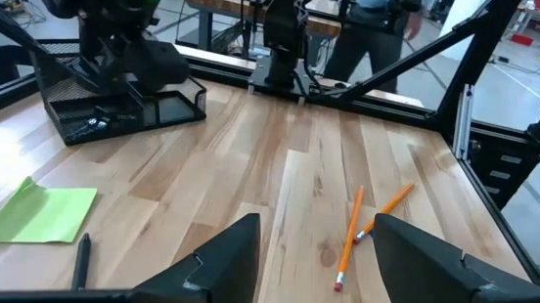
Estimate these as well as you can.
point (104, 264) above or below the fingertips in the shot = below
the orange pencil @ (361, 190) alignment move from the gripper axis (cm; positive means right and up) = [9, -12]
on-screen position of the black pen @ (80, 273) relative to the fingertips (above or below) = below
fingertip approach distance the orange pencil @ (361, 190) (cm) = 33
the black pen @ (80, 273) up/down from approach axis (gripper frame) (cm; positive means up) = -12
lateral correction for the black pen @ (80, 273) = left
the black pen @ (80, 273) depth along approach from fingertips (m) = 0.13
